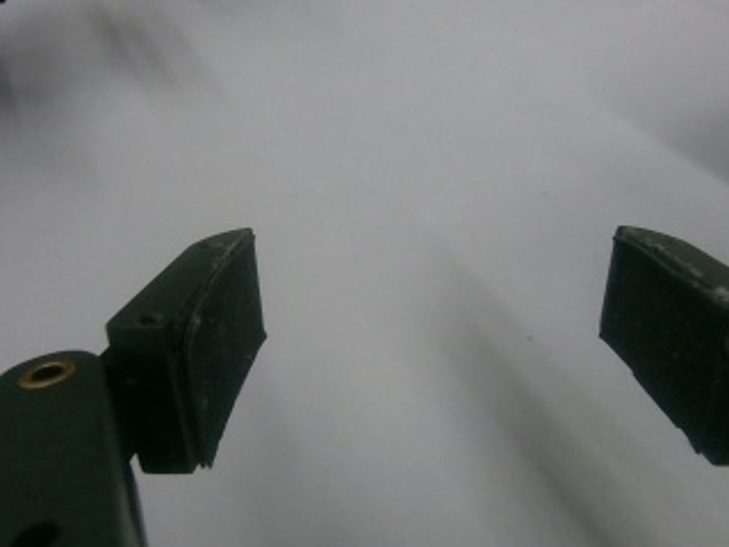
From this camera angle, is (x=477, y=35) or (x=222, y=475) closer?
(x=222, y=475)

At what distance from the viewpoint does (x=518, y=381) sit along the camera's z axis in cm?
14.9

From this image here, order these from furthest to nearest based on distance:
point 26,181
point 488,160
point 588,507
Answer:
1. point 26,181
2. point 488,160
3. point 588,507

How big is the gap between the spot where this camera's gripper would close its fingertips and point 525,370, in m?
0.06

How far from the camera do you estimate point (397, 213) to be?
0.20 meters

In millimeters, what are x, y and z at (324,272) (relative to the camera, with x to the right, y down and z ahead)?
(-15, 0, 192)

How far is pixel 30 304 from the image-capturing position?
22.7 cm

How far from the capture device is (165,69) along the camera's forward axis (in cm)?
30.7

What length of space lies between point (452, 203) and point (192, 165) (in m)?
0.13

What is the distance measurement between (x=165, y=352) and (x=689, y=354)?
80 mm

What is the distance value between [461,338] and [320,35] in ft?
0.67

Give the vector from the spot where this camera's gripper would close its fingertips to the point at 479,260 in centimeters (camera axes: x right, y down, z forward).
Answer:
(2.5, -1.1, 6.4)

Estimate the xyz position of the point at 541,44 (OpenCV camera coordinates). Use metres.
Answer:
(0.084, -0.108, 0.228)

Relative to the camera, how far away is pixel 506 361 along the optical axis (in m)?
0.15

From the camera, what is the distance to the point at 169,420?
7.3 cm

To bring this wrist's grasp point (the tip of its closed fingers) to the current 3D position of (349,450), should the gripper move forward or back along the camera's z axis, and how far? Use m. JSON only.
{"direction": "forward", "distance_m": 0.041}

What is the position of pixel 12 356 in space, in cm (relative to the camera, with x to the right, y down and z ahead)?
(-14.5, 3.4, 21.4)

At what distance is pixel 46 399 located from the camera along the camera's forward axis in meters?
0.07

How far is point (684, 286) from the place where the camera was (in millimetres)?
76

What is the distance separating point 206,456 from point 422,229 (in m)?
0.13

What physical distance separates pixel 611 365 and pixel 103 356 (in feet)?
0.43

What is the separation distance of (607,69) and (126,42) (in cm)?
30.2

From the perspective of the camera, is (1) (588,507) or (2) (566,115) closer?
(1) (588,507)

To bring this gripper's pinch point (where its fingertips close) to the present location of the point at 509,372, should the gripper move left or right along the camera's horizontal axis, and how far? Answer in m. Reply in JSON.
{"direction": "right", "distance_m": 0.028}

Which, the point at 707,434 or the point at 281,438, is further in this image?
the point at 281,438

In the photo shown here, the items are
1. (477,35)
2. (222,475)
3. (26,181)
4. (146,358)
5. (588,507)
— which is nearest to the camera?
(146,358)

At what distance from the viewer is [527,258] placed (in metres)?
0.17
